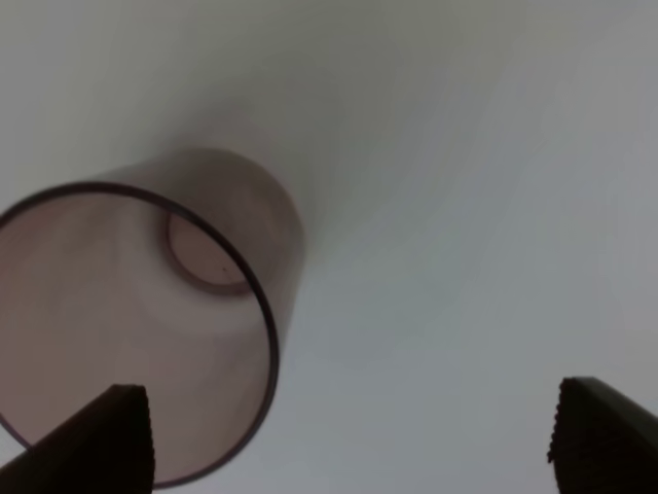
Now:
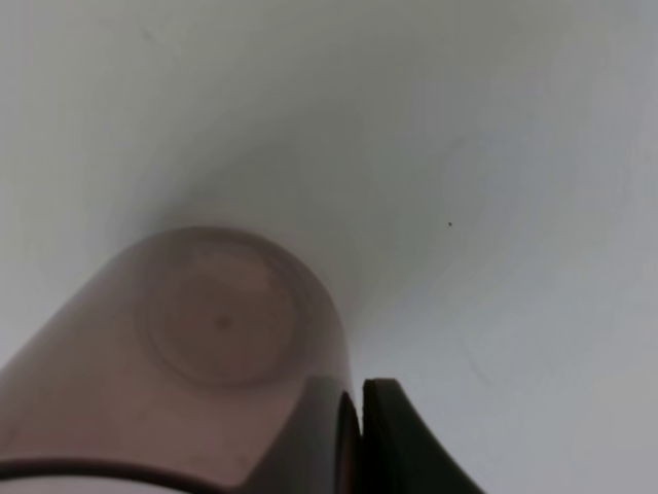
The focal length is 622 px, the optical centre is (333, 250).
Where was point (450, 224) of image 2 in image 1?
[419, 176]
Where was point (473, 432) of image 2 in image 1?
[436, 333]
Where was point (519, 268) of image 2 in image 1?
[467, 207]
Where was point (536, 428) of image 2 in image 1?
[481, 329]
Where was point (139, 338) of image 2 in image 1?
[192, 263]
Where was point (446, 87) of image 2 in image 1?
[415, 79]
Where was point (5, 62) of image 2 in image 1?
[109, 58]
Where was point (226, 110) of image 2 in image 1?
[263, 94]
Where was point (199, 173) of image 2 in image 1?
[242, 138]
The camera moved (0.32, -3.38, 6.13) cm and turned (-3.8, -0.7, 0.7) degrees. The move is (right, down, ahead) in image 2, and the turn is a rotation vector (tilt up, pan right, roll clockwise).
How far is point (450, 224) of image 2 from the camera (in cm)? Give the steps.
Match in image 1: (419, 176)
Lens distortion: small
Corrected for the turn = (419, 176) rotated by (3.8, 0.7, -0.7) degrees = (427, 132)
Shift in y = 132 - 224 = -92 px
Pixels from centre = 132 - 250 = -118 px
Depth = (focal length * move down - pixels from centre * move ahead) / shift = (622 * (-3.38) - (-118) * 6.13) / (-92) = (-2102.36 - (-723.34)) / (-92) = -1379.02 / (-92) = 15.0 cm
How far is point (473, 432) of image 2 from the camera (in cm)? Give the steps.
Match in image 1: (436, 333)
Lens distortion: small
Corrected for the turn = (436, 333) rotated by (3.8, 0.7, -0.7) degrees = (444, 290)
Shift in y = 290 - 432 = -142 px
Pixels from centre = 290 - 250 = 40 px
Depth = (focal length * move down - pixels from centre * move ahead) / shift = (622 * (-3.38) - 40 * 6.13) / (-142) = (-2102.36 - 245.2) / (-142) = -2347.56 / (-142) = 16.5 cm
